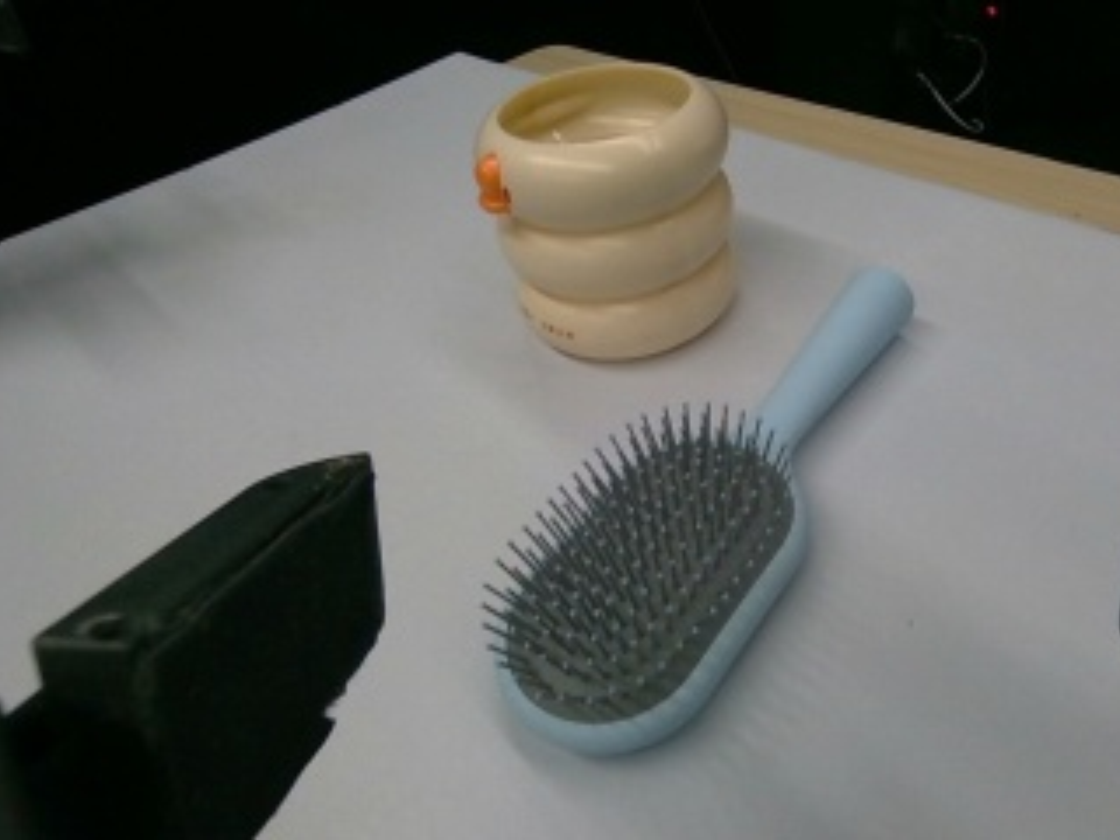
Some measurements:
In an upside-down mirrored copy of this picture, flipped only top to bottom, which half holds the pale blue handle: left or right?
Answer: right
In pixel coordinates with the origin at the top-left and y increasing downward, which has the smaller y value: the hairbrush or the pale blue handle?
Answer: the pale blue handle
If the wrist camera rolled 180 degrees about its lens axis, on which side of the hairbrush would the pale blue handle appear, left or right?
Answer: left
To crop the hairbrush out of the photo while keeping the pale blue handle, which edge should you trim from: bottom or top?
Answer: bottom
